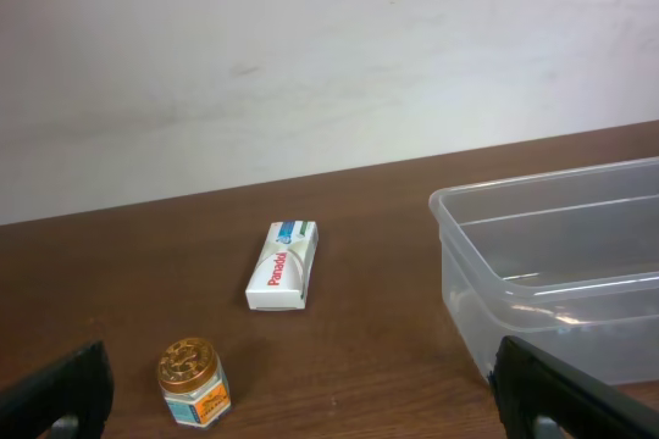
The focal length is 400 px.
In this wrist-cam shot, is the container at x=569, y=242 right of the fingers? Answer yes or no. Yes
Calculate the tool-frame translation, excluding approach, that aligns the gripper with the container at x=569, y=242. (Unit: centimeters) right: 22.8 / down: 9.4
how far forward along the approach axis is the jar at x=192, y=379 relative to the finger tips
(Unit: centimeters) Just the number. 10.7
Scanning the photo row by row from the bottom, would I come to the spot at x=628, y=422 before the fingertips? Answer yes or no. Yes
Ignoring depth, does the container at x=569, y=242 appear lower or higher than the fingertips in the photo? Higher
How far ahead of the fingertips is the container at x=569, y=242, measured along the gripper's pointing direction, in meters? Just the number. 0.227
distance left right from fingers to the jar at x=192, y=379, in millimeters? left: 71
